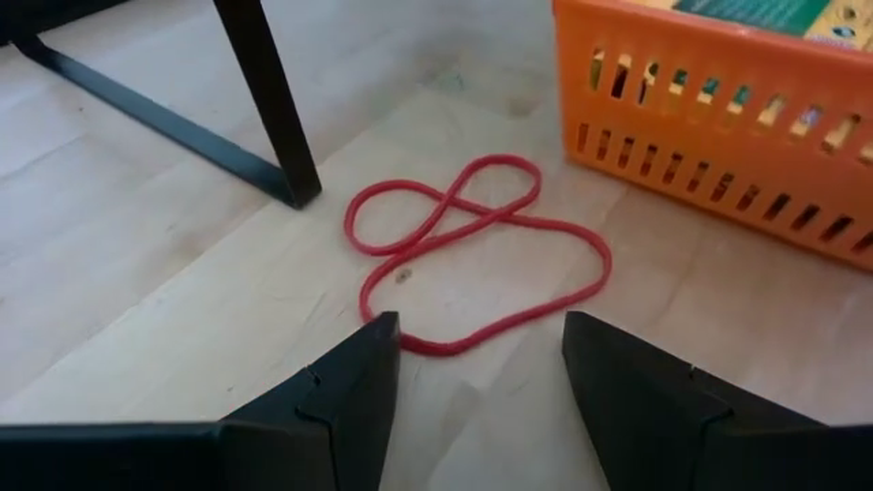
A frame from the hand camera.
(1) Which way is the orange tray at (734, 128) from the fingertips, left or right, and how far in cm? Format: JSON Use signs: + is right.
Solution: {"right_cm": 6.1}
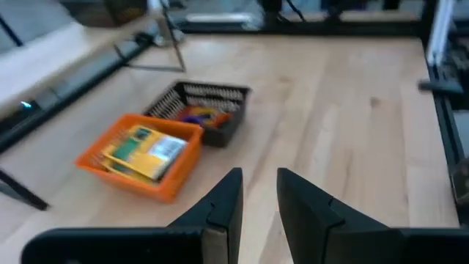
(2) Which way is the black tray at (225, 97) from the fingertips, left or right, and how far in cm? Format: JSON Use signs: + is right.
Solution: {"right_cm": -3.1}
